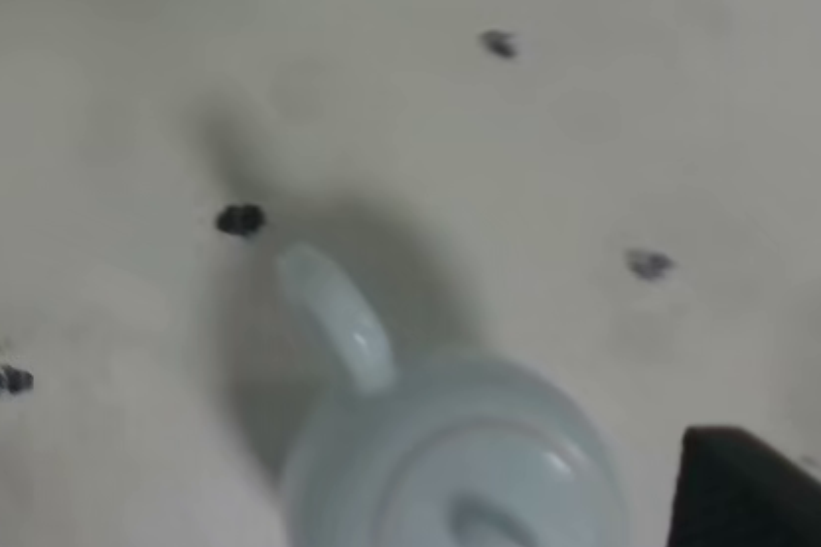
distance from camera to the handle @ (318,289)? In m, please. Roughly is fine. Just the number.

0.32

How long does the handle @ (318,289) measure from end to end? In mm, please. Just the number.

46

